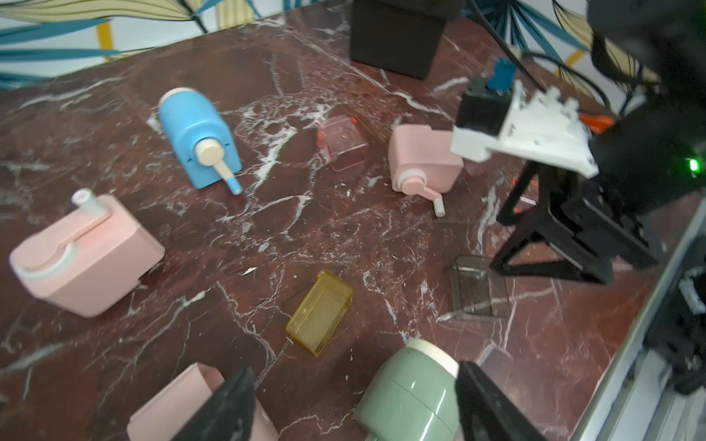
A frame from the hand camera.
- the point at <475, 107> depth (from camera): 18.8 cm
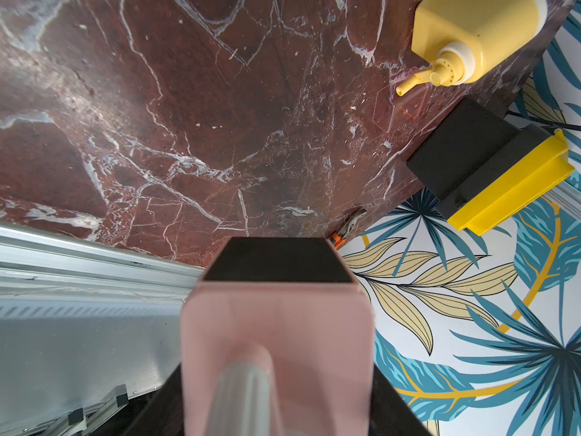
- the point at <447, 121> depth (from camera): 45.9 cm
